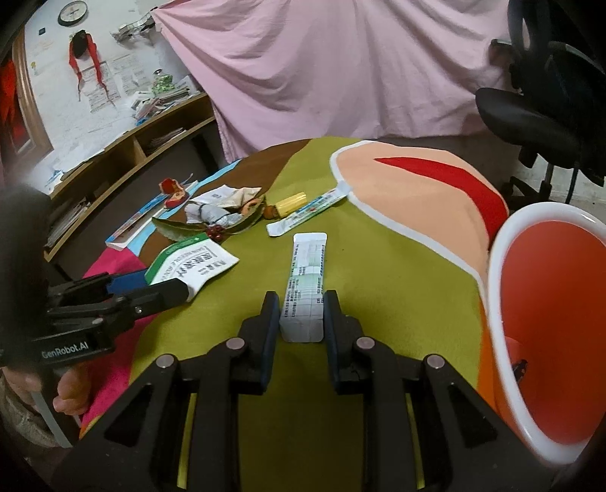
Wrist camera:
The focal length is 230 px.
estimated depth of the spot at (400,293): 115 mm.
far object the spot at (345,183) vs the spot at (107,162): The spot at (107,162).
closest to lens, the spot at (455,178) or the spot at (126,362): The spot at (126,362).
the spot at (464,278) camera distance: 109 mm.
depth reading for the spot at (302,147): 314 mm.
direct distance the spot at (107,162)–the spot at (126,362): 1033 mm.
